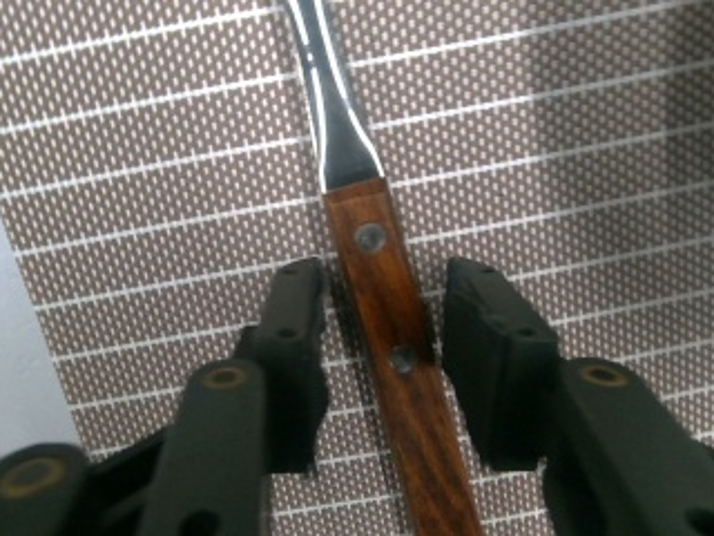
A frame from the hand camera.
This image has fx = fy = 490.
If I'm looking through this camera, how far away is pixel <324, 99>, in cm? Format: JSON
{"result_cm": 9.7}

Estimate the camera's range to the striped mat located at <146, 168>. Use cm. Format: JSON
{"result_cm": 10.1}

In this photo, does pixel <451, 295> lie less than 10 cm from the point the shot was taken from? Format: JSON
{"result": true}

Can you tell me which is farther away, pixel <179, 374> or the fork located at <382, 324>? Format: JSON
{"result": "pixel <179, 374>"}

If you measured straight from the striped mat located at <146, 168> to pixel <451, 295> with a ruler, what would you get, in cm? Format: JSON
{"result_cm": 6.9}

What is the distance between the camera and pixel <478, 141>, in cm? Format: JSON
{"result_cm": 10.5}

